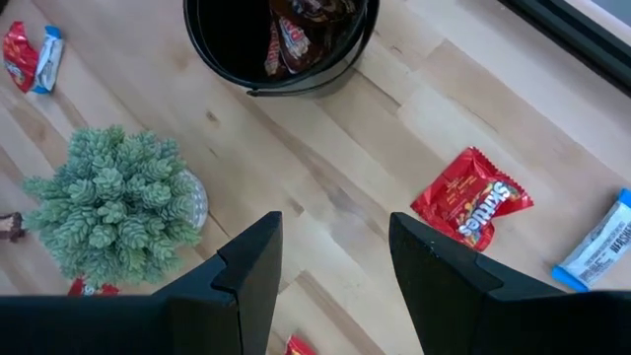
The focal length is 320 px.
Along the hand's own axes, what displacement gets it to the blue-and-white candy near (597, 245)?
Roughly 22.0 cm right, 8.9 cm down and 12.7 cm forward.
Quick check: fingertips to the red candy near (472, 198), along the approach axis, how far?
Estimated 16.5 cm.
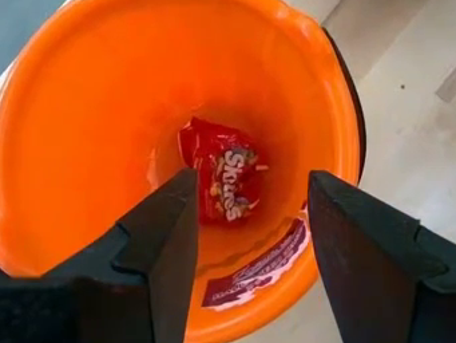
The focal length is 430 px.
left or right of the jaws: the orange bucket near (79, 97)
Pretty sure it's left.
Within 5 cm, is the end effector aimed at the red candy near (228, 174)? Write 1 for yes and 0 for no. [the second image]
0
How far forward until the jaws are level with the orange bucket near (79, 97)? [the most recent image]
Looks like 13.2 cm.
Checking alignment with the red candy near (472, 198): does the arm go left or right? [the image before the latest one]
My answer: right.
